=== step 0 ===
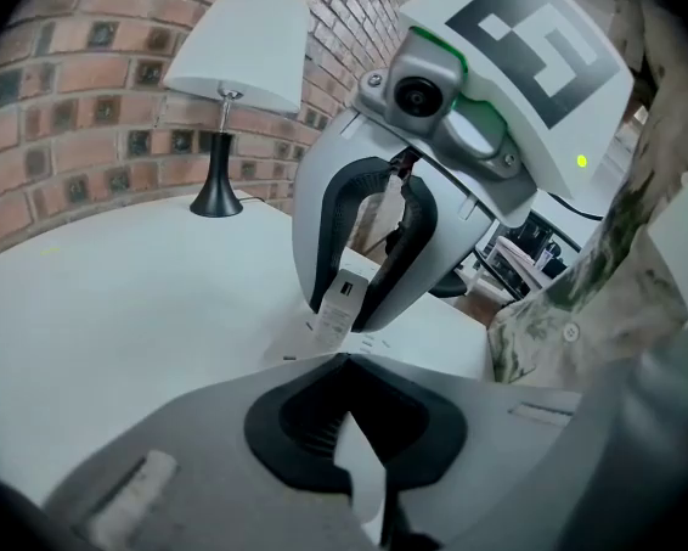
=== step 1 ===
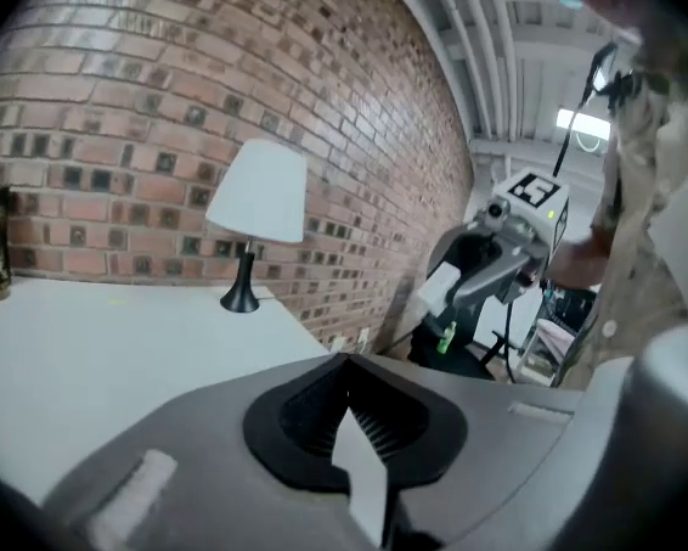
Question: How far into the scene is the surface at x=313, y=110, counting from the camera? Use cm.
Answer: About 42.6 cm.

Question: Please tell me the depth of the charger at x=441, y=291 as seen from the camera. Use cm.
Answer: About 15.0 cm.

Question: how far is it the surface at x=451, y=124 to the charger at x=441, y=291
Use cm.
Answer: About 175.5 cm.

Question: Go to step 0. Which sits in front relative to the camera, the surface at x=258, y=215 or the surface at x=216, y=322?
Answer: The surface at x=216, y=322.

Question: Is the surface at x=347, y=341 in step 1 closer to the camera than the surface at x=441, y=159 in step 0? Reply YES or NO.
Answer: NO.

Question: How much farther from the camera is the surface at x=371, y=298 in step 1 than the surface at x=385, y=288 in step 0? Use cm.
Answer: 97.6 cm.

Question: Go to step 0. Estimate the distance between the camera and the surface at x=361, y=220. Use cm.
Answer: About 130.8 cm.

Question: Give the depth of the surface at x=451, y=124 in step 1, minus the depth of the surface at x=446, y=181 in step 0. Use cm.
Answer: 101.2 cm.

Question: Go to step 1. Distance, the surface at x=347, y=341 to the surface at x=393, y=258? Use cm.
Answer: About 57.7 cm.

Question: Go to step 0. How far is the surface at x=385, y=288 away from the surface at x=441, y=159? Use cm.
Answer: About 8.2 cm.

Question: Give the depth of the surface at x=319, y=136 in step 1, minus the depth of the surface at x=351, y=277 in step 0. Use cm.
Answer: 35.6 cm.

